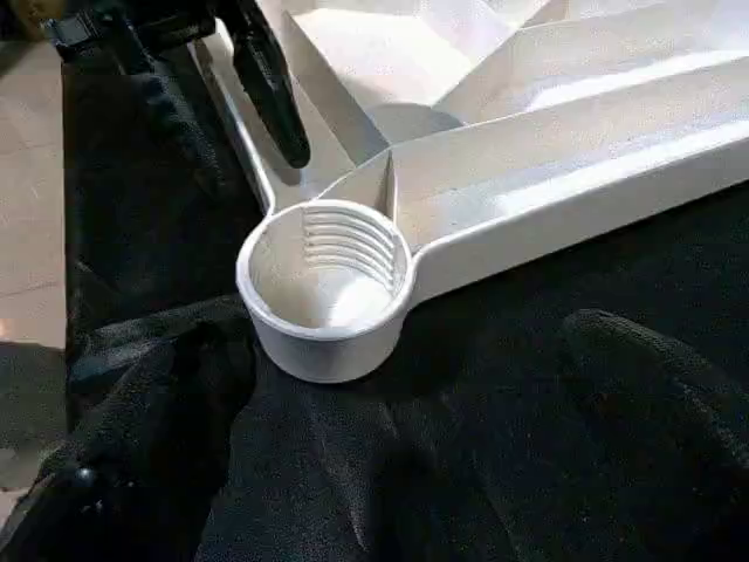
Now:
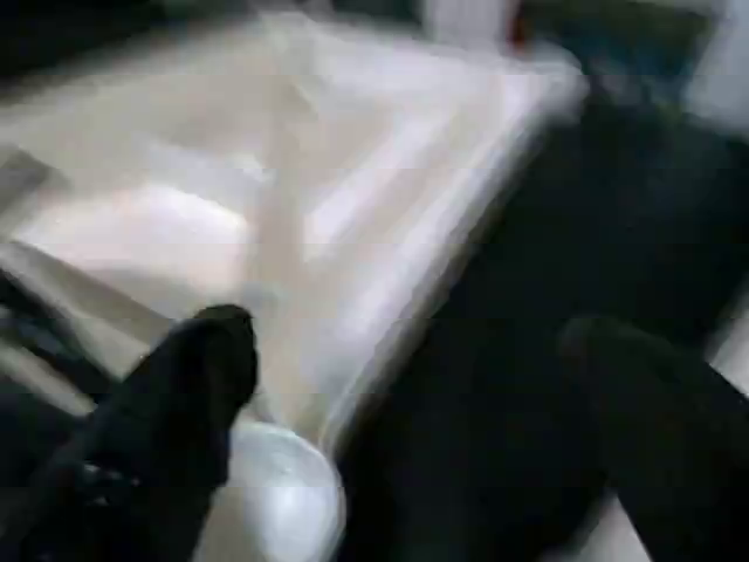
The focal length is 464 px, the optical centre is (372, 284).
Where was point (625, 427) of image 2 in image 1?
on the gripper
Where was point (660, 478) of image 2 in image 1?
on the gripper
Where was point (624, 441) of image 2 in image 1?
on the gripper
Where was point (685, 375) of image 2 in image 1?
on the gripper
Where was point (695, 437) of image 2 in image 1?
on the gripper
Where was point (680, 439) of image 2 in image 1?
on the gripper
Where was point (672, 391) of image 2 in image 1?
on the gripper
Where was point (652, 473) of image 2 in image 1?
on the gripper
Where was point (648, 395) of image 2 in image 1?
on the gripper
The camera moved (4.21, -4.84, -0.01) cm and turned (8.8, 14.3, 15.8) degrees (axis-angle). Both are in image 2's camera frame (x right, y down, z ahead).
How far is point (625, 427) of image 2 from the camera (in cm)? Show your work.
In image 1: it moves with the camera, so can't triangulate
Estimated depth ≈ 7.5 cm
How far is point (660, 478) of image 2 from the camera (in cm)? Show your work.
In image 1: it moves with the camera, so can't triangulate
Estimated depth ≈ 6.8 cm
